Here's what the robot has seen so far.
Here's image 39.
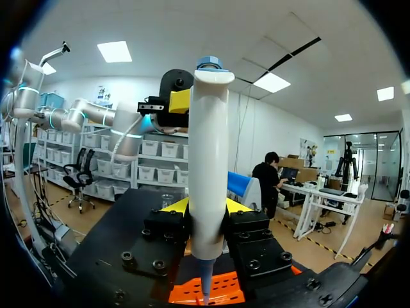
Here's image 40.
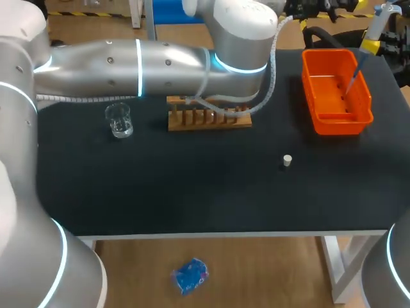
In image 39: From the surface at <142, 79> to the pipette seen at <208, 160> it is 3.15 m.
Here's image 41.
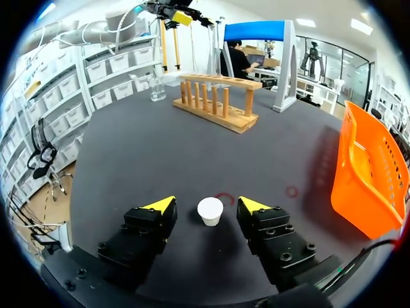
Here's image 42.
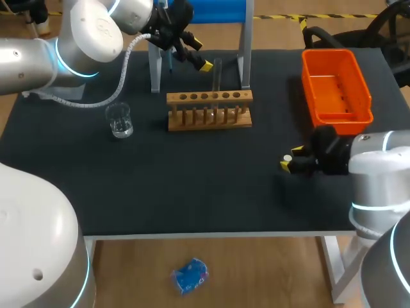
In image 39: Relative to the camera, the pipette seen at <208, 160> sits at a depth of 0.08 m.
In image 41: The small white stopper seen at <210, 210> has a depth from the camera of 0.11 m.
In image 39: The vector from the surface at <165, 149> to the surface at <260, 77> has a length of 2.18 m.
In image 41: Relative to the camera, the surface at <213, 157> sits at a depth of 0.19 m.
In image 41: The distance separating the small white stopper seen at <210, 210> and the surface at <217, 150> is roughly 0.11 m.
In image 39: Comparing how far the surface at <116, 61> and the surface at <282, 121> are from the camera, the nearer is the surface at <116, 61>.
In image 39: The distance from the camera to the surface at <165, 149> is 2.09 m.
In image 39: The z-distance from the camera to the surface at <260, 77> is 2.20 m.
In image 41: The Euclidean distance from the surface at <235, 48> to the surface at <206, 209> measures 1.97 m.
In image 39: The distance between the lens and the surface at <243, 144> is 3.06 m.
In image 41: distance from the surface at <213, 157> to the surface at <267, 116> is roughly 0.19 m
